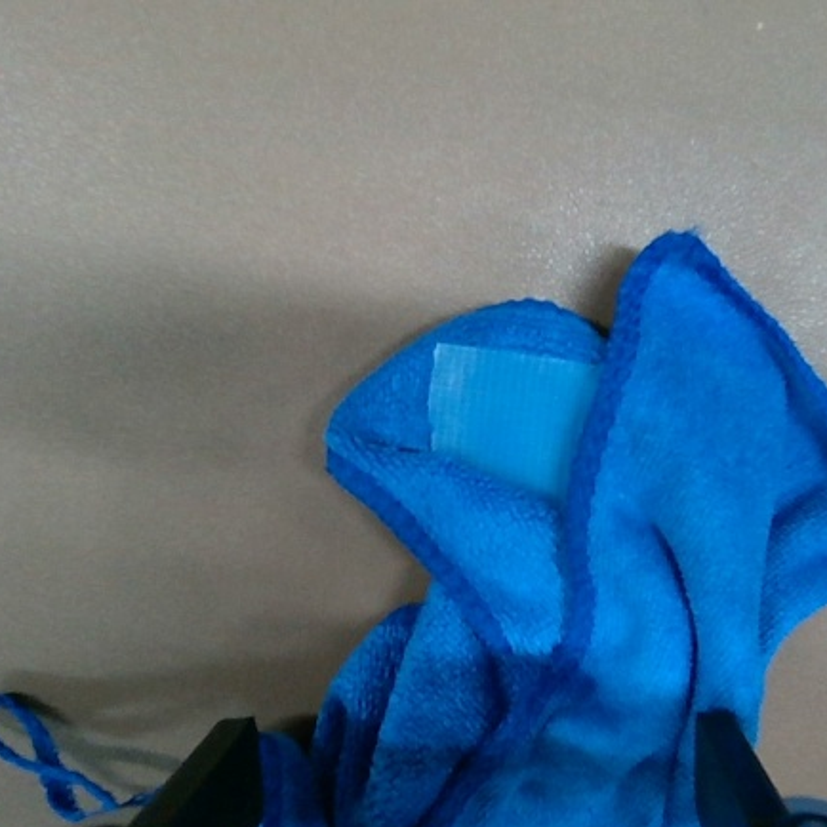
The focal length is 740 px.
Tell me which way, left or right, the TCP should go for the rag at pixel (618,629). right
